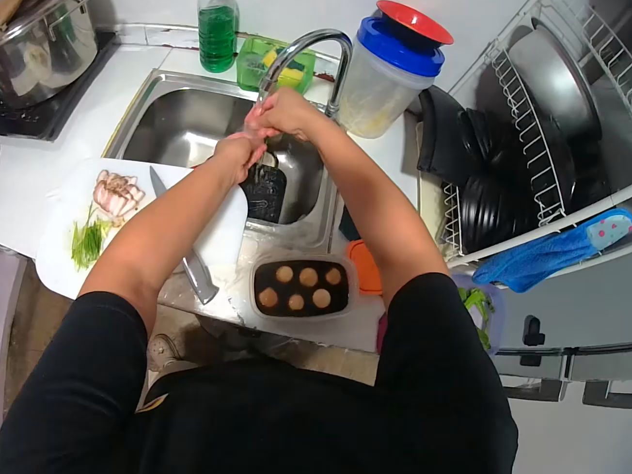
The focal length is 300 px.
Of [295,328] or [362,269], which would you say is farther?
[362,269]

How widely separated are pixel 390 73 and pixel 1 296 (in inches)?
68.76

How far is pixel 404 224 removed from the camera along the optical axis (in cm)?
34.0

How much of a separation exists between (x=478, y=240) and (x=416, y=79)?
1.010ft

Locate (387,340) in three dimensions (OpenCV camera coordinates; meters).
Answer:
(0.080, 0.109, 0.301)

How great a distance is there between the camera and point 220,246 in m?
0.475

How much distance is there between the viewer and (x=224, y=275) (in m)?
0.466

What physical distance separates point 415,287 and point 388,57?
38.4 cm

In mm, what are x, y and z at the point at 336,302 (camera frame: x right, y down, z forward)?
(35, 103, 466)

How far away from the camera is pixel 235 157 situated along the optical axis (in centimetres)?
40.9

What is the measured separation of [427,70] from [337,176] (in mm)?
307

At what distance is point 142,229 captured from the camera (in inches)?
10.44

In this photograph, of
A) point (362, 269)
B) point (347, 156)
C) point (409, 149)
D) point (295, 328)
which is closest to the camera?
point (347, 156)

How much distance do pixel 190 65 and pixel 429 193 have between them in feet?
2.053

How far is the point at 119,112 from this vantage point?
0.482 metres

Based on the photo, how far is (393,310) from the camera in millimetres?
313

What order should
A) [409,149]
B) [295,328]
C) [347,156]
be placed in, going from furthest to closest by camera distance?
1. [409,149]
2. [295,328]
3. [347,156]

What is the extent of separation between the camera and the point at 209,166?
1.222 feet

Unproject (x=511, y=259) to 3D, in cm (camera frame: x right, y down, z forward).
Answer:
(33.1, 3.3, 41.7)

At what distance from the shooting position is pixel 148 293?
0.832 feet

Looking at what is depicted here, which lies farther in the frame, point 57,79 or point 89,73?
point 89,73

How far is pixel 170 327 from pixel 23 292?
0.877m
